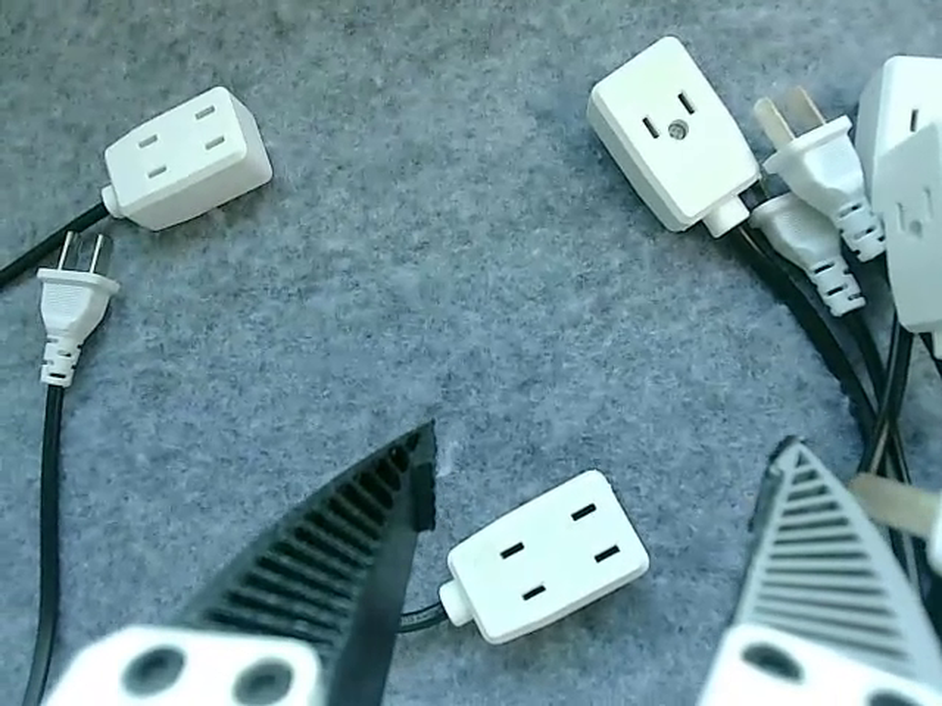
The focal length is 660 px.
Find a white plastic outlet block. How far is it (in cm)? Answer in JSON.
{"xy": [549, 556], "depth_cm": 17.2}
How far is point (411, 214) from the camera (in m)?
0.216
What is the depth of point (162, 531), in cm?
21.1
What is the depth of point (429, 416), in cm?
20.3
